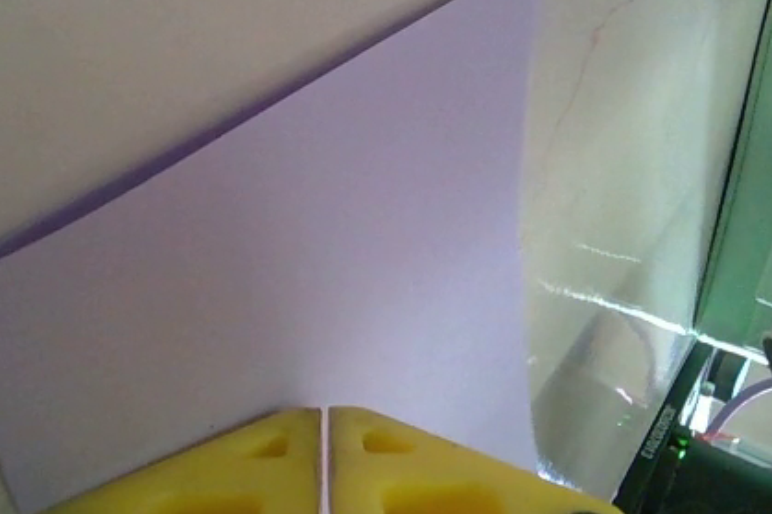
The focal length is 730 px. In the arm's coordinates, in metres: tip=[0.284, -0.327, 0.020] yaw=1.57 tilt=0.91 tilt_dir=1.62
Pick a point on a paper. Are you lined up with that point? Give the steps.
Paper: pixel (319, 258)
Going straight down, the gripper lands at: (295, 428)
Error right in the picture: about 0.005 m
Error up in the picture: about 0.024 m
Picture right, in the arm's axes = (cos(yaw), sin(yaw)) = (cos(1.57), sin(1.57)) = (0.001, 1.000)
Picture up, in the arm's axes = (-sin(yaw), cos(yaw)) = (-1.000, 0.001)
Move = error right * picture right + error up * picture up = 0.005 * (0.001, 1.000) + 0.024 * (-1.000, 0.001) = (-0.024, 0.005) m
New position = tip + move = (0.284, -0.327) + (-0.024, 0.005) = (0.260, -0.322) m
Length of the move = sqrt((-0.024)^2 + 0.005^2) = 0.025 m
Lined up (within 0.02 m)? 0.025 >= 0.02, so no
